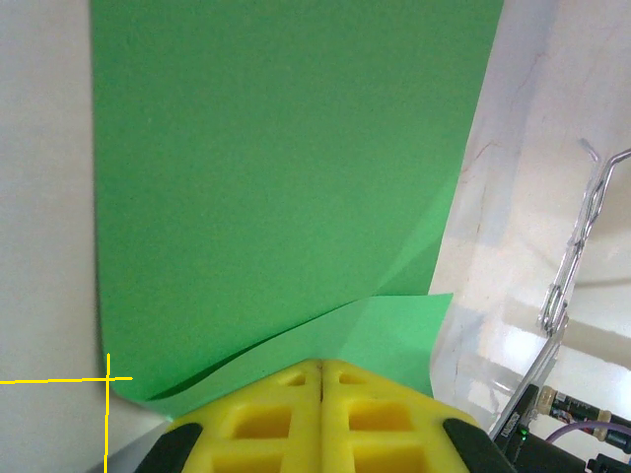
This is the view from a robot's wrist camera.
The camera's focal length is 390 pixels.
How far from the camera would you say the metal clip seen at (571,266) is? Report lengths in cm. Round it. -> approx. 42 cm
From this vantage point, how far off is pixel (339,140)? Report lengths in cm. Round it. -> approx. 8 cm
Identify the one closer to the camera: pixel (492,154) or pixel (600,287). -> pixel (492,154)
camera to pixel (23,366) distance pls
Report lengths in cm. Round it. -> approx. 5 cm
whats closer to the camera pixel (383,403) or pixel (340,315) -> pixel (383,403)
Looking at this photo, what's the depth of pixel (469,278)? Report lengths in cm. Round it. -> approx. 17 cm
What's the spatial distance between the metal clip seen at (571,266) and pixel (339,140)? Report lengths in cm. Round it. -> approx. 44 cm
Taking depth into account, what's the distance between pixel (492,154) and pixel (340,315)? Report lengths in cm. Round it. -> approx. 10 cm
